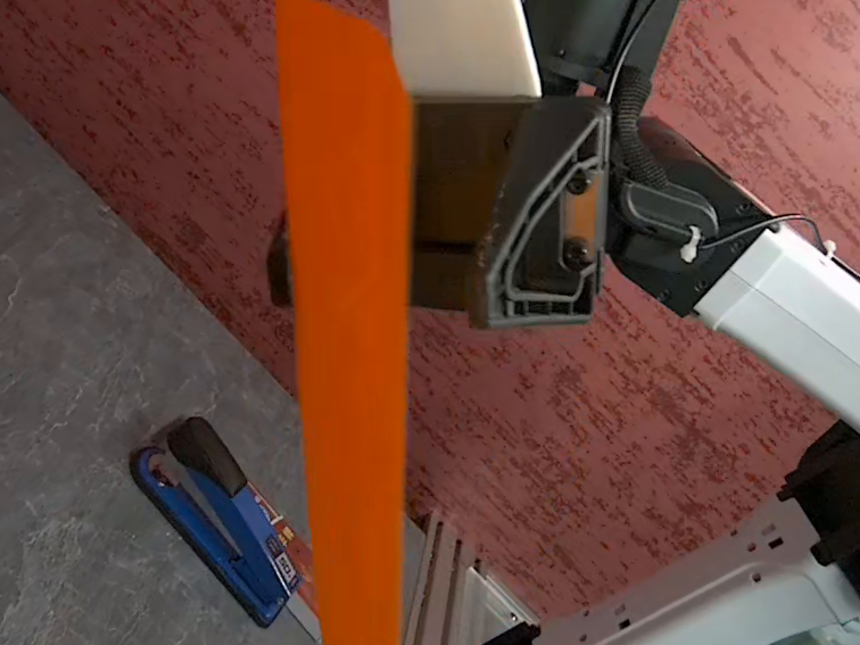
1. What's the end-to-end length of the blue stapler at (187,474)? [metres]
0.147 metres
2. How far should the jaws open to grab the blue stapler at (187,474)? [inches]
2.5 inches
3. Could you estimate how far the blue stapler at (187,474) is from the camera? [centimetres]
59.2 centimetres
